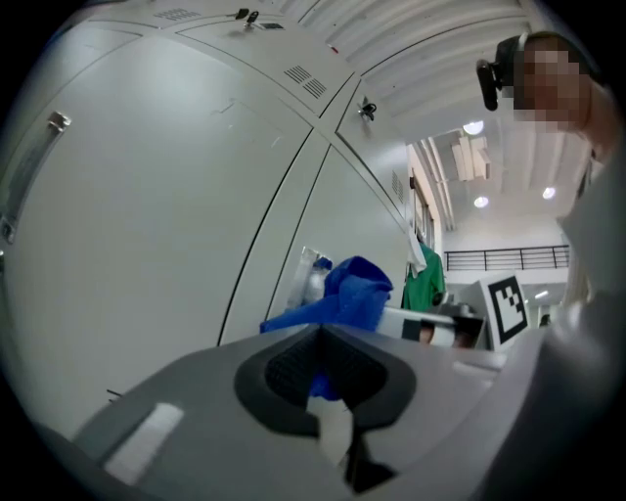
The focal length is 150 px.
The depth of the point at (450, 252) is 181.7 inches.
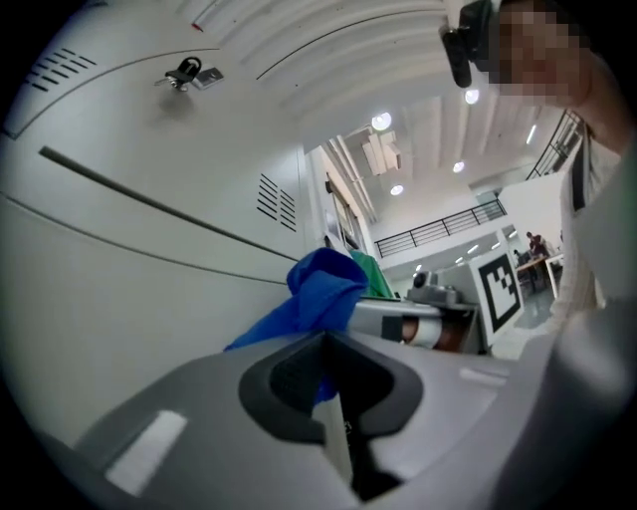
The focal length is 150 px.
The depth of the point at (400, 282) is 241.1 inches.
